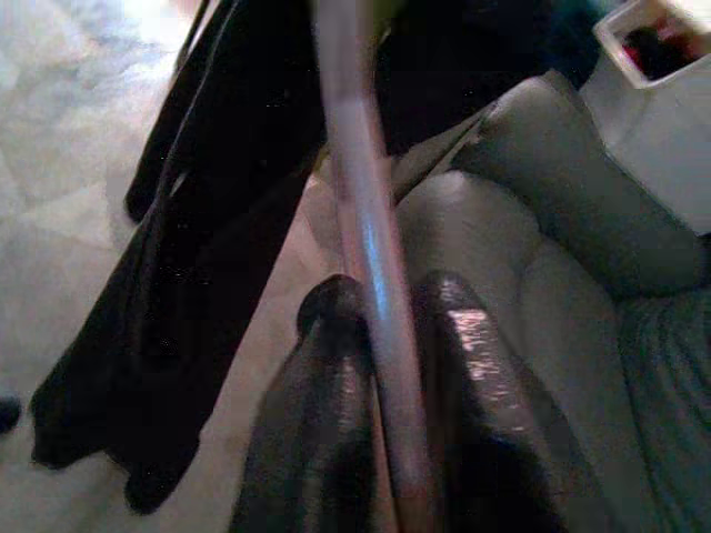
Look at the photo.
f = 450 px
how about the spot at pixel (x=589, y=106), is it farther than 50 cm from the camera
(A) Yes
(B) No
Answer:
(A) Yes
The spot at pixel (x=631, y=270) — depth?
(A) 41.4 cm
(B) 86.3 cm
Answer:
(B) 86.3 cm
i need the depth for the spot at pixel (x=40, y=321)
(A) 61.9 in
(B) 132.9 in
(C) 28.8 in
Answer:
(C) 28.8 in
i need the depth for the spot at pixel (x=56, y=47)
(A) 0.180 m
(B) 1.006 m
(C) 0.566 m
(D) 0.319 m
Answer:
(B) 1.006 m
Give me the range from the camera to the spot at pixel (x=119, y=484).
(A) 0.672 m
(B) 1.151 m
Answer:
(A) 0.672 m
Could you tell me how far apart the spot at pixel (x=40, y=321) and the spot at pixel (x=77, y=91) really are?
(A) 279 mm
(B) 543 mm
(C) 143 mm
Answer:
(B) 543 mm
